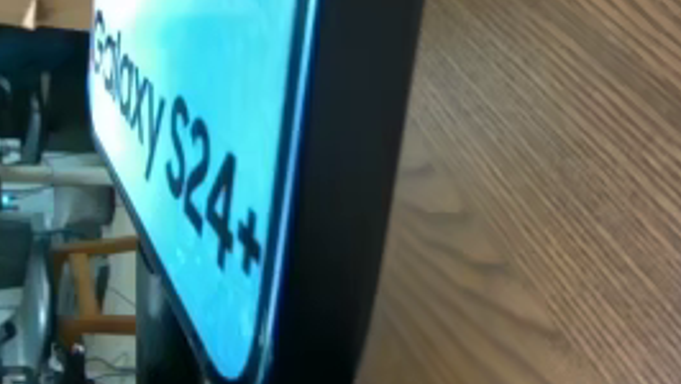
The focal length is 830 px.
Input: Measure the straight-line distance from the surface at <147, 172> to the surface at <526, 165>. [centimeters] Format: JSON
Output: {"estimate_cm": 24.3}
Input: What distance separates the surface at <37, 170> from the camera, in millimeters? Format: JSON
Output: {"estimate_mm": 3152}
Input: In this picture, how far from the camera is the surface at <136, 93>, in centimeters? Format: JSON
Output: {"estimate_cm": 8.7}
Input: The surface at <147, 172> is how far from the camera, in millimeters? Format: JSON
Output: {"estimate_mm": 84}
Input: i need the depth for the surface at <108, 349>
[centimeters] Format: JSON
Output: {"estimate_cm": 240.0}
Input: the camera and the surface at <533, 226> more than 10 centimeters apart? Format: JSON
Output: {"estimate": true}
